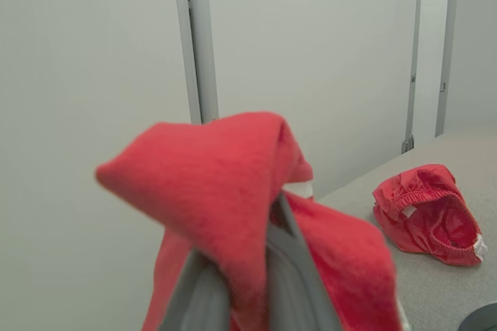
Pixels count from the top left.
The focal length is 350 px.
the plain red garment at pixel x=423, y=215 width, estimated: 4.2 in
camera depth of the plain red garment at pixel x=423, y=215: 18.9 in
